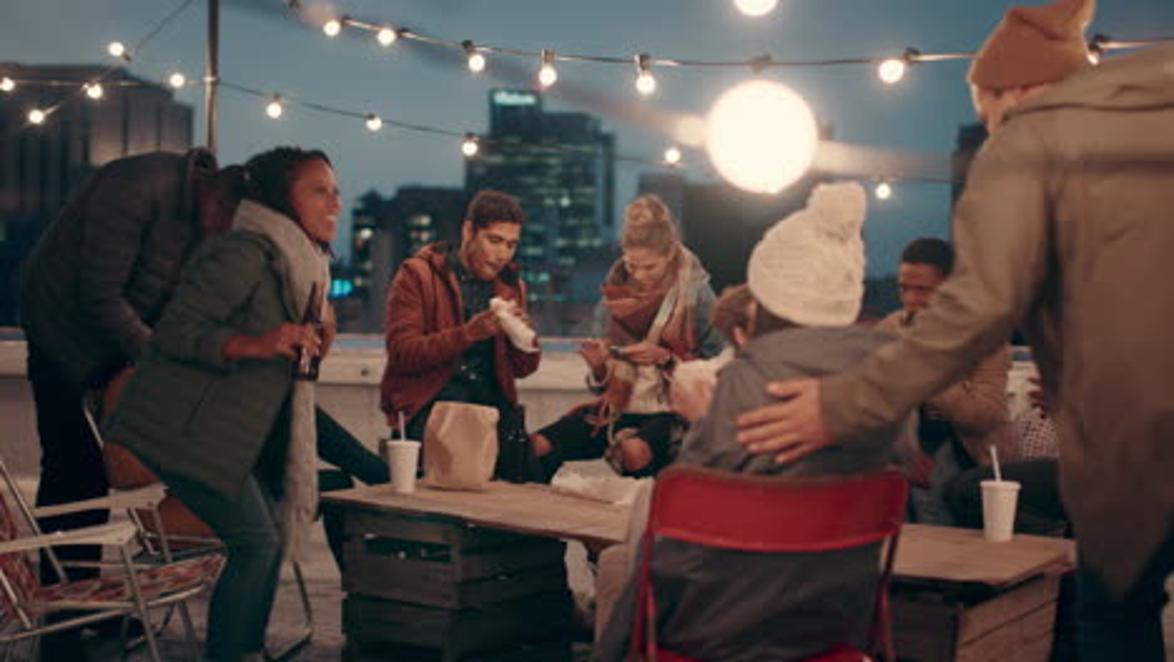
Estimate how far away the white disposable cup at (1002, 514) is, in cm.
330.9
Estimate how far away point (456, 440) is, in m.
3.934
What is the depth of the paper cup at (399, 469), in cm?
383.8
